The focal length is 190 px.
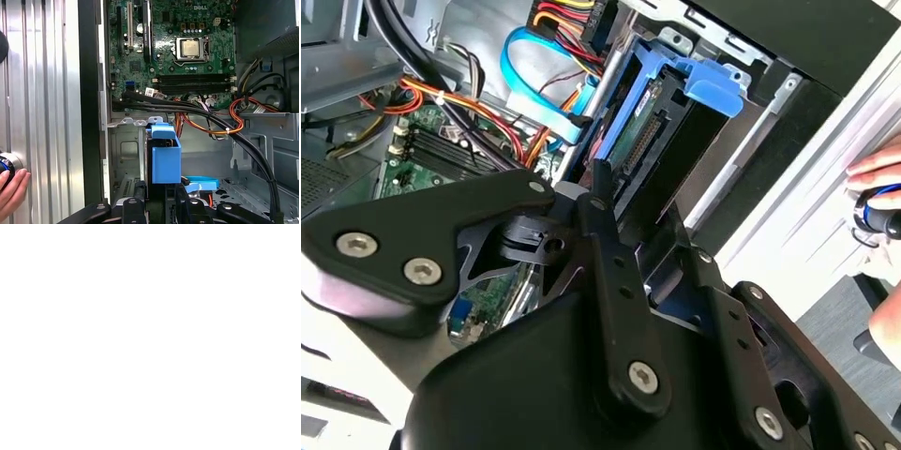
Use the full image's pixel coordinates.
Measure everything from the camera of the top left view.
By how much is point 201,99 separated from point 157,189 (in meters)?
0.247

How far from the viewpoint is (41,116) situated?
371 mm

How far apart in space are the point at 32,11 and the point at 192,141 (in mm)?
422

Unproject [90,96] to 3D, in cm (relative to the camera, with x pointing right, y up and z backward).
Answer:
(-6.4, 2.0, -20.0)

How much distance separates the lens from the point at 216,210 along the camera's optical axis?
106 millimetres

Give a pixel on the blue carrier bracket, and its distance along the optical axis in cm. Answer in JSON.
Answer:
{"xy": [165, 156], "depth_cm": 12.8}

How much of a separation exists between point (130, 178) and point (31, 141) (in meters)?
0.214

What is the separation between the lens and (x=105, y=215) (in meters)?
0.097

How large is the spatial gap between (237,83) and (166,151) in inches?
12.02

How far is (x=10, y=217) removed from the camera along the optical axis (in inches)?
14.54

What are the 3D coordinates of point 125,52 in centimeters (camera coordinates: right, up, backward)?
(-4.6, 12.2, -36.0)

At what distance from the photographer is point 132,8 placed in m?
0.350

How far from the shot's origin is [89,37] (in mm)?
200

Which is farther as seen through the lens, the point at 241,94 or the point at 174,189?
the point at 241,94

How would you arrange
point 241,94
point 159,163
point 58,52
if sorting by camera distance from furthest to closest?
1. point 58,52
2. point 241,94
3. point 159,163

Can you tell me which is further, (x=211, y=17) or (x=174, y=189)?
(x=211, y=17)

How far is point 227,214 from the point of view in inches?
3.88

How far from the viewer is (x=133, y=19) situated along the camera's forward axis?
35.8 cm
